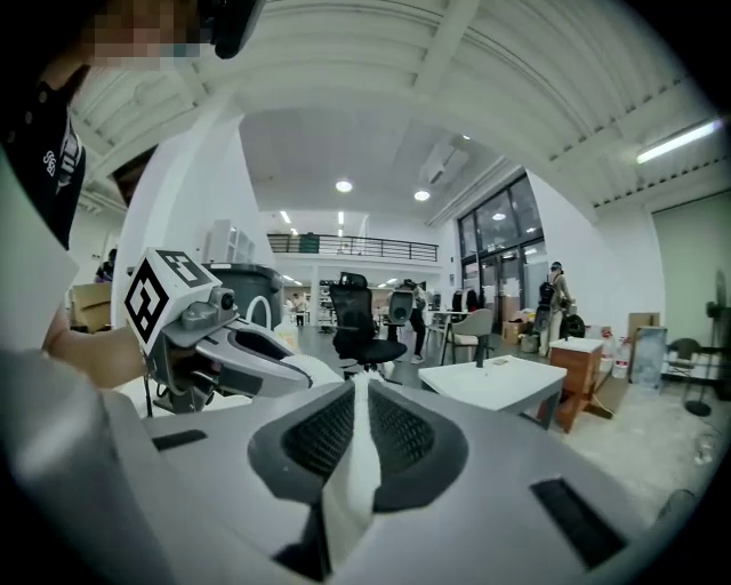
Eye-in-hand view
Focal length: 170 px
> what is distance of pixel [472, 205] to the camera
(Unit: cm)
486.5 cm
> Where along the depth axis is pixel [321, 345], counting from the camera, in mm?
3236 mm
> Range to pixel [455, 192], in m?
5.050 m
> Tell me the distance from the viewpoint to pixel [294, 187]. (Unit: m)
4.926 m
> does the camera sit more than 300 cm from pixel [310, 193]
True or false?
True
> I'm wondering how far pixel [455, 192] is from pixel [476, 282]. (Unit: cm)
322.4 cm
